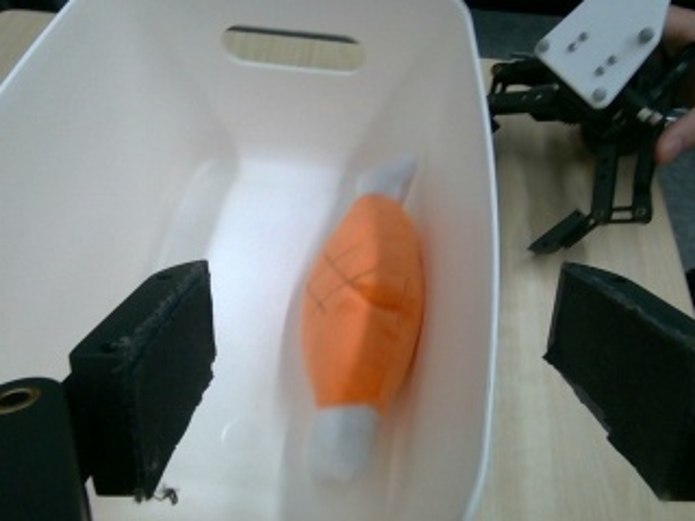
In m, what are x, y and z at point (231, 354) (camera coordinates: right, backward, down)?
(-0.070, -0.282, 0.057)

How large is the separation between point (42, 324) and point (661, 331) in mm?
242

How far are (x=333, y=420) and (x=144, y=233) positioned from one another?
169 mm

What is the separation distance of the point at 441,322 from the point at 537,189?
0.203 meters

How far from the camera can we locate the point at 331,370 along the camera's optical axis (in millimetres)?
225

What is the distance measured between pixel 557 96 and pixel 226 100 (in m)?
0.216

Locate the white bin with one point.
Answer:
(44,163)

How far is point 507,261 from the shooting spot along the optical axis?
0.332 meters

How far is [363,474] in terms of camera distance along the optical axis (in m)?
0.252

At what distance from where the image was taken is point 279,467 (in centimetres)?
25.4

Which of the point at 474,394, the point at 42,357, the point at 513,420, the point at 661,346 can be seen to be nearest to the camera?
the point at 661,346

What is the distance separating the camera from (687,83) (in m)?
0.304

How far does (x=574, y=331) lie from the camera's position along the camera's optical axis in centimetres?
9.4

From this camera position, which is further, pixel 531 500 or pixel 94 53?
pixel 531 500

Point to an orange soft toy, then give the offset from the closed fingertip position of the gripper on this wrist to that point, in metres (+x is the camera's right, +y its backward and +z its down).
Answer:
(365, 296), offset (0.001, -0.117, 0.010)

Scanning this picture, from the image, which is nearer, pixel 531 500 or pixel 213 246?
pixel 531 500

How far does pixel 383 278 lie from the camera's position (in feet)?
0.763

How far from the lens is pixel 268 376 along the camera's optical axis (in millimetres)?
277

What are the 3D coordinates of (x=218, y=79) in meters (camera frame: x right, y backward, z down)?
(-0.080, -0.291, -0.113)
